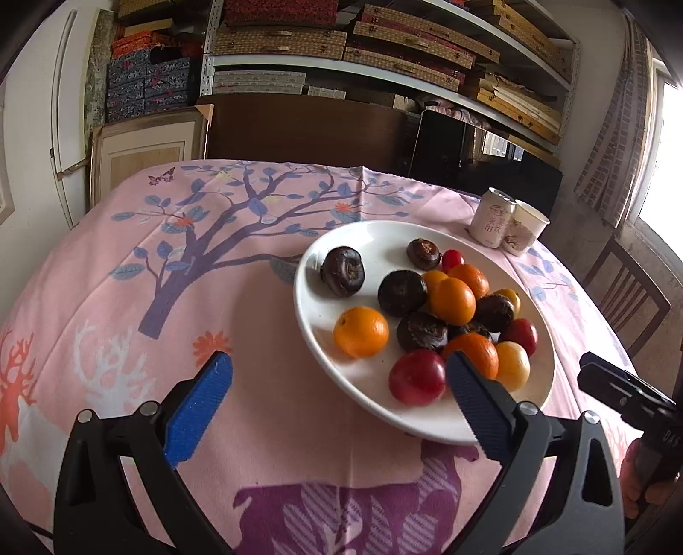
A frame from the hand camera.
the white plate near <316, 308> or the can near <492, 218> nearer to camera the white plate
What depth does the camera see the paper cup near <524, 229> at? 352 millimeters
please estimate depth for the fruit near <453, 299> 183 millimeters
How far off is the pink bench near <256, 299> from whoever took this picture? 217 millimeters
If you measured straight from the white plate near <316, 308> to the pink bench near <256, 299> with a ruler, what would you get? 55 millimeters
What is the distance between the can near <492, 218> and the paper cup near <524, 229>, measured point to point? 66 millimeters
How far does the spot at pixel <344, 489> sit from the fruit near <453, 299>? 151 millimeters
